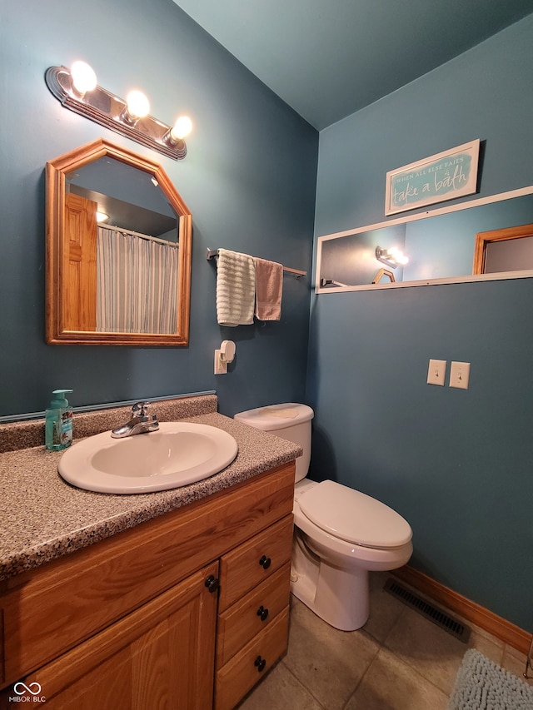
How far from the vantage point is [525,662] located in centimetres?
108

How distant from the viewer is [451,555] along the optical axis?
130 cm

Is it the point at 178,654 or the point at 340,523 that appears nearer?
the point at 178,654

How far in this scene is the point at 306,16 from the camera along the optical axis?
1.12 meters

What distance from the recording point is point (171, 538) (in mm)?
643

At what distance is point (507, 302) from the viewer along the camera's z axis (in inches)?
44.8

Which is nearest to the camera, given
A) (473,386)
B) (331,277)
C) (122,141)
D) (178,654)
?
(178,654)

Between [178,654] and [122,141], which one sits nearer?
[178,654]

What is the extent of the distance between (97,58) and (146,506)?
1.38 meters

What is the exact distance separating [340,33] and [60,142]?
1211mm

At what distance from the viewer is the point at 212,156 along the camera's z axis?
1.25m

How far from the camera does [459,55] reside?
1.23m

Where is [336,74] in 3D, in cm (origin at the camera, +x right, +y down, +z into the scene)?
(34, -135, 136)

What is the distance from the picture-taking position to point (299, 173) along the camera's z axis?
1647 millimetres

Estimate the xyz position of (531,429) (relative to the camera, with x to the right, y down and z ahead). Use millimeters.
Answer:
(1031, 291, 1097)

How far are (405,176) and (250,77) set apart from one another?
2.93ft

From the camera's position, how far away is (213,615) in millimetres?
762

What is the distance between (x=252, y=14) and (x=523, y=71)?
1.08 metres

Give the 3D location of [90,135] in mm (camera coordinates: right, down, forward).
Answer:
(-583, -728, 935)

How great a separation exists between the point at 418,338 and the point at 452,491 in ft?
2.36

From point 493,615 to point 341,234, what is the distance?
6.35 ft

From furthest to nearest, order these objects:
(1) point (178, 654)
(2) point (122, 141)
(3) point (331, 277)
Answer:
(3) point (331, 277)
(2) point (122, 141)
(1) point (178, 654)

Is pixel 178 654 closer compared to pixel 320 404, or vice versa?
pixel 178 654
